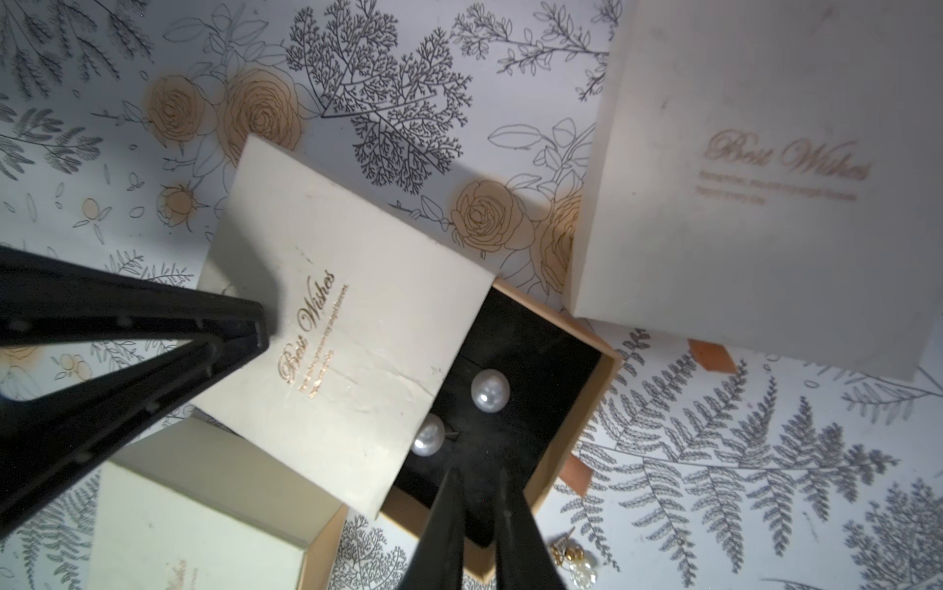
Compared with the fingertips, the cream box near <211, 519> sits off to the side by 4.0 in to the left.
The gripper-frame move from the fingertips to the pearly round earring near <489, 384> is 0.2 in to the right, 0.4 in up and 1.2 in forward.
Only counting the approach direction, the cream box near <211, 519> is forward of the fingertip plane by 0.5 in.
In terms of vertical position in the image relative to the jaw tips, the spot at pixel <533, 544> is further down.
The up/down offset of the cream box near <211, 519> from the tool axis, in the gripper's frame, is 1.5 in down.
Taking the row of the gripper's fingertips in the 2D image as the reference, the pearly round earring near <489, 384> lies above it.
